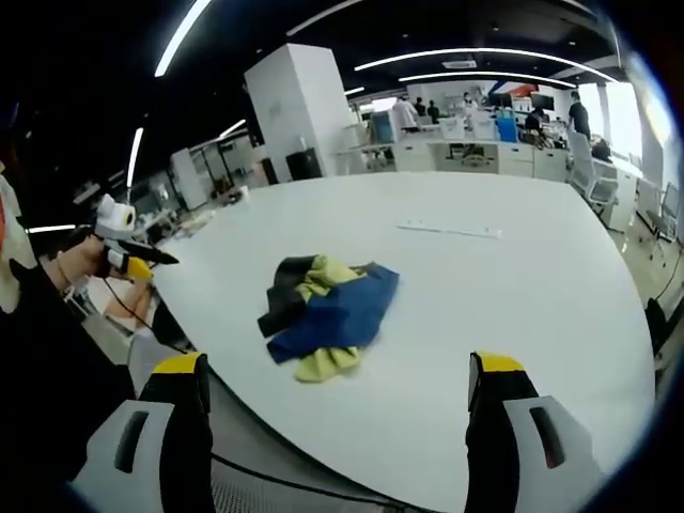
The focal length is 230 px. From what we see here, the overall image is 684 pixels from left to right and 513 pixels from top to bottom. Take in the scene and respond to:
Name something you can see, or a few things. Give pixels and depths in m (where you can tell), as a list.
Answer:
- thin pale strip (449,229): 0.561 m
- dark sleeve (43,363)
- white pillar (299,107): 2.521 m
- table (513,289): 0.333 m

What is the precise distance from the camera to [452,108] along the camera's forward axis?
4526mm

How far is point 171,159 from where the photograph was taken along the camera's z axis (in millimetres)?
4388

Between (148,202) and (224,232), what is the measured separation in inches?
220.15

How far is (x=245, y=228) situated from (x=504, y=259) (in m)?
1.018

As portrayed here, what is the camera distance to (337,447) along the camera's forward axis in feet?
0.690

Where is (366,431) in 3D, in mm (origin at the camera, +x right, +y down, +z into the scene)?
(35, 220, 223)

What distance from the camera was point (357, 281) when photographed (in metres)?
0.404

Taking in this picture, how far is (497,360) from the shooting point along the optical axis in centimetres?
7.3

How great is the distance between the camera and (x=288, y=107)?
2.602m

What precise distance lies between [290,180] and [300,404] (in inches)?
134.19

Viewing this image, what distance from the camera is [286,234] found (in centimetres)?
79.9

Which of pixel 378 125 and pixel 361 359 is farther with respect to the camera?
pixel 378 125

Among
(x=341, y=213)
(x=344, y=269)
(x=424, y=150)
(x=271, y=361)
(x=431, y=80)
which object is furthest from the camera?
(x=431, y=80)

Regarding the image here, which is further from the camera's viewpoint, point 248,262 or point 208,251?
point 208,251

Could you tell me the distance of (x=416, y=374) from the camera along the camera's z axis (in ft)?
0.903

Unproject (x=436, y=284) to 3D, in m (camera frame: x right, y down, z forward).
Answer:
(0.191, 0.053, 0.411)

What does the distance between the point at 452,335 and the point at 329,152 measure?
10.016 ft
